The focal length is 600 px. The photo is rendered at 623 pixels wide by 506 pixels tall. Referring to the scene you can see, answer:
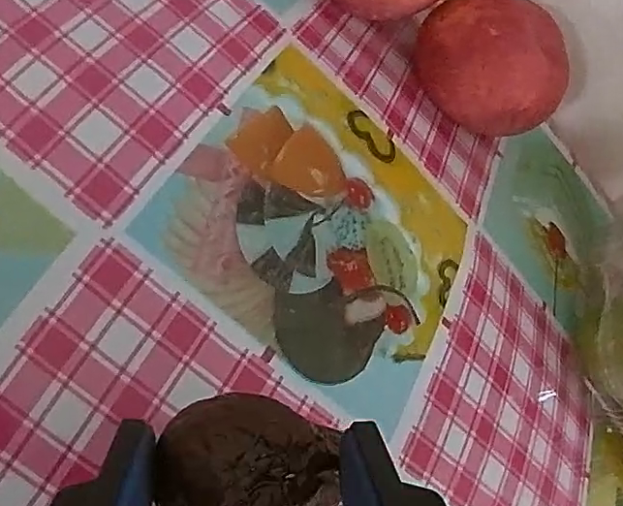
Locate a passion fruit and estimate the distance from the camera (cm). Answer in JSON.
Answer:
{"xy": [246, 474], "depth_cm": 10.9}

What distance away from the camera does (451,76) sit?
267 mm

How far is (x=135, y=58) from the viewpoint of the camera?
188 millimetres

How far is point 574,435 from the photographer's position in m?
0.28

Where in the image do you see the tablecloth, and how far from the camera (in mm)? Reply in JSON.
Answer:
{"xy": [57, 52], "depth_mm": 172}

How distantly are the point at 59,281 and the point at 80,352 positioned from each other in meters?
0.02

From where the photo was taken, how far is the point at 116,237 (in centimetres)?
16.7

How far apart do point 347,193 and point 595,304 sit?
16.5 cm

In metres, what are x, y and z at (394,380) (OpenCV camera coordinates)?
(0.031, 0.046, 0.212)

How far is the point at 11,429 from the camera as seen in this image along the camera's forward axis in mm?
135

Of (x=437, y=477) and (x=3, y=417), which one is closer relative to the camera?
(x=3, y=417)

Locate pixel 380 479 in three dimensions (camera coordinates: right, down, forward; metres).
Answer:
(0.012, 0.036, 0.091)

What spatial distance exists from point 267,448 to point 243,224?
9.5cm

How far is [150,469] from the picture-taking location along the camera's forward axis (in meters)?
0.11

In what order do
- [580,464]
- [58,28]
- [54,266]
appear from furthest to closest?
[580,464] > [58,28] > [54,266]

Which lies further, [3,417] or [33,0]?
[33,0]

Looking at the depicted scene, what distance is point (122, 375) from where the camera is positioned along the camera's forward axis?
157 millimetres

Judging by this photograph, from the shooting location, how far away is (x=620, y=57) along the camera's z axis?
0.32 meters

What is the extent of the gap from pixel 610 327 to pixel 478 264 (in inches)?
3.19
